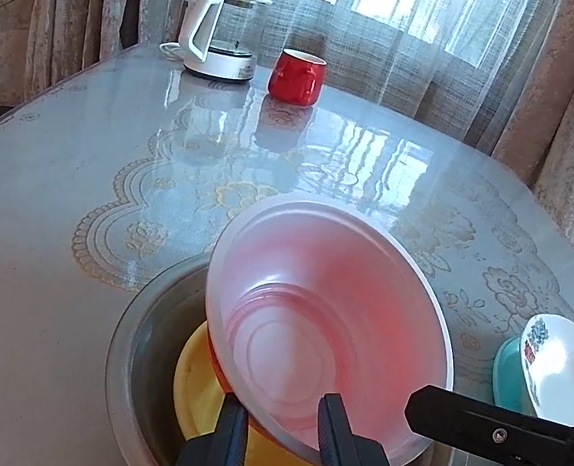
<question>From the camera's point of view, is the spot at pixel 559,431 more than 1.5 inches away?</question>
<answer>yes</answer>
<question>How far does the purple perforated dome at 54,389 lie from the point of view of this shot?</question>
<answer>no purple perforated dome in view</answer>
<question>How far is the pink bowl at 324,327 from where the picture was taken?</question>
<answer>around 7.7 inches</answer>
